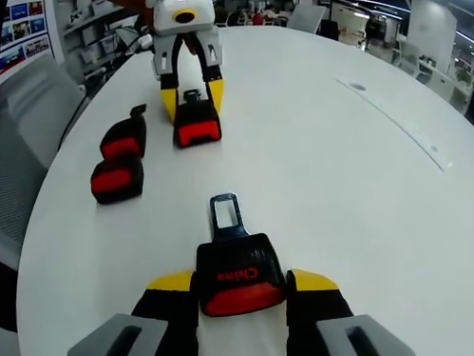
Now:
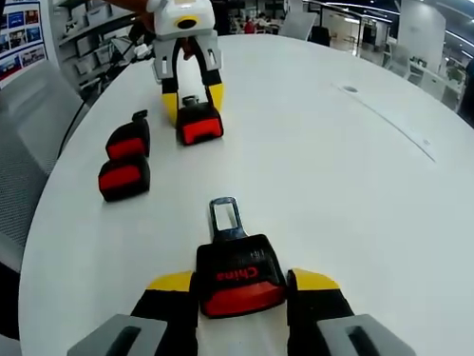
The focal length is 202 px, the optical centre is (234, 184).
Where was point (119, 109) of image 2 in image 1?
[119, 103]
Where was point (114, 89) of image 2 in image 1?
[115, 82]
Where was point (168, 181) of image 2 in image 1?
[162, 183]
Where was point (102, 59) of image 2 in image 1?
[107, 49]
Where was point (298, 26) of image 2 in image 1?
[307, 19]
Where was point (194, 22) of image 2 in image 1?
[192, 16]
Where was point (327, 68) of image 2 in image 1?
[334, 63]
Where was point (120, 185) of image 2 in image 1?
[112, 188]
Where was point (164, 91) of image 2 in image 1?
[163, 87]
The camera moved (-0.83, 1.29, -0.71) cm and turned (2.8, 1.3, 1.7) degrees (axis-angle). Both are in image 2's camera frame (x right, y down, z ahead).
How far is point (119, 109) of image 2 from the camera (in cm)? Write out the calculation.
In image 1: (119, 103)
Lens distortion: too large to triangulate
Depth ~ 33.7 cm
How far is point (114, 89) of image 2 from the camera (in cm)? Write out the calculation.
In image 1: (115, 82)
Lens distortion: too large to triangulate
Depth ~ 47.3 cm
